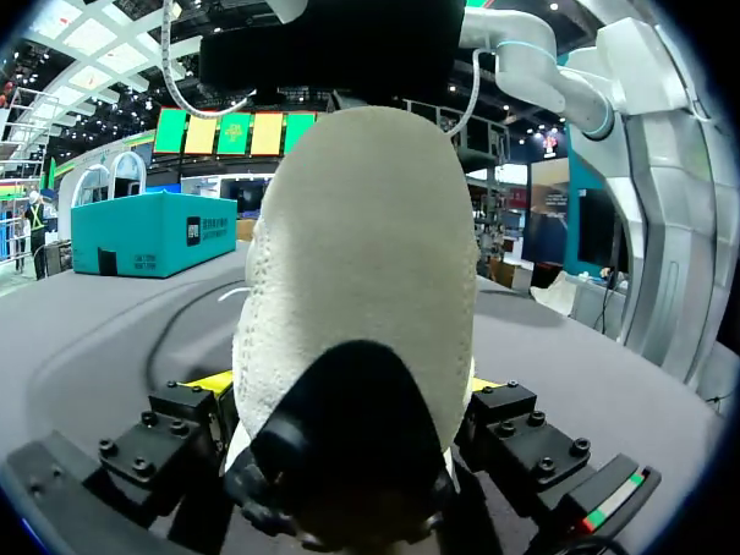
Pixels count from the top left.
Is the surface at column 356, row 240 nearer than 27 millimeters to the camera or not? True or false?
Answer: False
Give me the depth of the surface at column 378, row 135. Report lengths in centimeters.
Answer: 6.4 centimeters
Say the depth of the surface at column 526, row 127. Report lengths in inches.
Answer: 155.6 inches
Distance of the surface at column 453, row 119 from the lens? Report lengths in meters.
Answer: 2.145 meters
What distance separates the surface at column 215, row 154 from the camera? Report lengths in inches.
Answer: 166.6 inches
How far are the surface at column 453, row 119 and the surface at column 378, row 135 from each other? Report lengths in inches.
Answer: 107.2 inches
